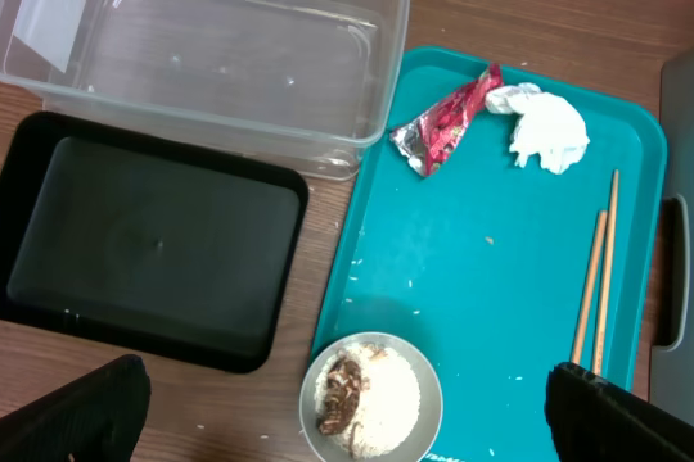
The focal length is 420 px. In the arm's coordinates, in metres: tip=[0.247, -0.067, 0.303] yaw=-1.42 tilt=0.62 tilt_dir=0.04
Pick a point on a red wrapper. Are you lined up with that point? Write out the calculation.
Red wrapper: at (427, 139)
Going straight down, the gripper lands at: (321, 317)
Error right in the image ≈ 0.098 m
Error up in the image ≈ 0.170 m
Image right, in the arm's axes = (cos(yaw), sin(yaw)) = (cos(-1.42), sin(-1.42)) = (0.150, -0.989)
Image up, in the arm's axes = (-sin(yaw), cos(yaw)) = (0.989, 0.150)
Move = error right × image right + error up × image up = 0.098 × (0.150, -0.989) + 0.170 × (0.989, 0.150) = (0.183, -0.071) m
Goal = tip + move = (0.247, -0.067) + (0.183, -0.071) = (0.430, -0.138) m
Distance to move = √(0.183² + (-0.071)²) = 0.196 m
Lined up (within 0.02 m)? 0.196 ≥ 0.02, so no
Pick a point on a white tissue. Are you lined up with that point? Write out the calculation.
White tissue: at (549, 135)
Going straight down, the gripper lands at: (321, 317)
Error right in the image ≈ 0.215 m
Error up in the image ≈ 0.176 m
Image right, in the arm's axes = (cos(yaw), sin(yaw)) = (cos(-1.42), sin(-1.42)) = (0.150, -0.989)
Image up, in the arm's axes = (-sin(yaw), cos(yaw)) = (0.989, 0.150)
Move = error right × image right + error up × image up = 0.215 × (0.150, -0.989) + 0.176 × (0.989, 0.150) = (0.206, -0.186) m
Goal = tip + move = (0.247, -0.067) + (0.206, -0.186) = (0.453, -0.253) m
Distance to move = √(0.206² + (-0.186)²) = 0.278 m
Lined up (within 0.02 m)? 0.278 ≥ 0.02, so no
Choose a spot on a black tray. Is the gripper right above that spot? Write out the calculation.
Black tray: at (133, 252)
Going straight down, the gripper lands at: (321, 317)
Error right in the image ≈ -0.180 m
Error up in the image ≈ 0.058 m
Image right, in the arm's axes = (cos(yaw), sin(yaw)) = (cos(-1.42), sin(-1.42)) = (0.150, -0.989)
Image up, in the arm's axes = (-sin(yaw), cos(yaw)) = (0.989, 0.150)
Move = error right × image right + error up × image up = -0.180 × (0.150, -0.989) + 0.058 × (0.989, 0.150) = (0.030, 0.187) m
Goal = tip + move = (0.247, -0.067) + (0.030, 0.187) = (0.277, 0.120) m
Distance to move = √(0.030² + 0.187²) = 0.189 m
Lined up (within 0.02 m)? 0.189 ≥ 0.02, so no
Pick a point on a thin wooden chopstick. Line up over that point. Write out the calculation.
Thin wooden chopstick: at (603, 213)
Going straight down, the gripper lands at: (321, 317)
Error right in the image ≈ 0.288 m
Error up in the image ≈ 0.107 m
Image right, in the arm's axes = (cos(yaw), sin(yaw)) = (cos(-1.42), sin(-1.42)) = (0.150, -0.989)
Image up, in the arm's axes = (-sin(yaw), cos(yaw)) = (0.989, 0.150)
Move = error right × image right + error up × image up = 0.288 × (0.150, -0.989) + 0.107 × (0.989, 0.150) = (0.149, -0.269) m
Goal = tip + move = (0.247, -0.067) + (0.149, -0.269) = (0.396, -0.336) m
Distance to move = √(0.149² + (-0.269)²) = 0.308 m
Lined up before the move (within 0.02 m)? 0.308 ≥ 0.02, so no
